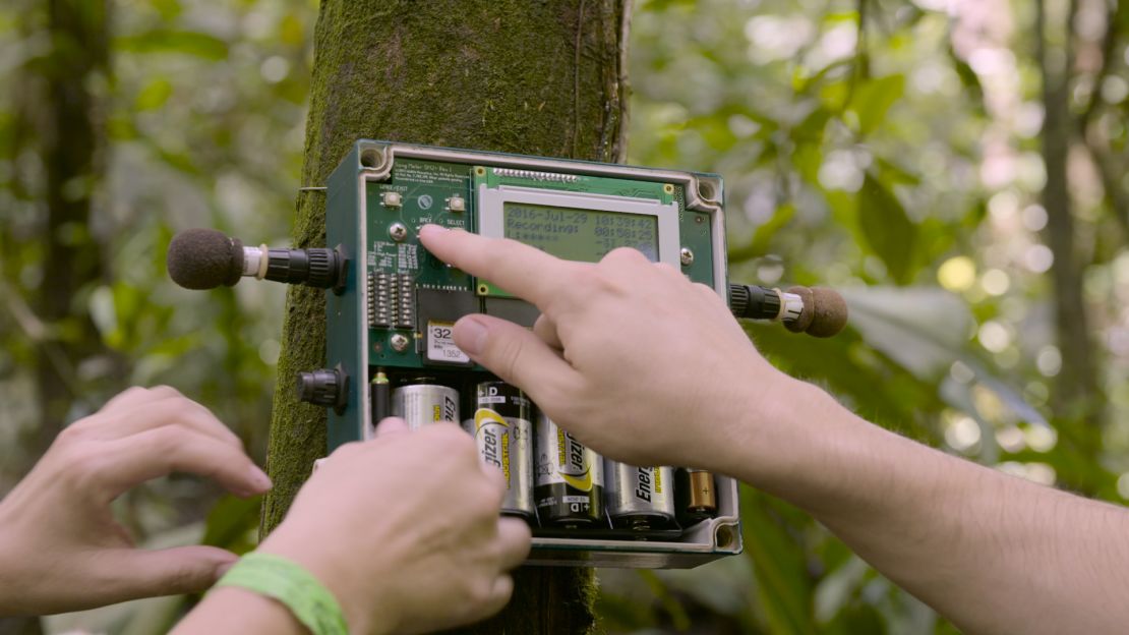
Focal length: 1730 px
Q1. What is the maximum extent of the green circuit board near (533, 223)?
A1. approximately 16.3 cm

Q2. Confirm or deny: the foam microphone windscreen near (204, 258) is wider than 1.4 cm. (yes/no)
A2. yes

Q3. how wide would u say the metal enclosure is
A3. approximately 18.6 cm

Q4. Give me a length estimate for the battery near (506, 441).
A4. approximately 6.5 cm

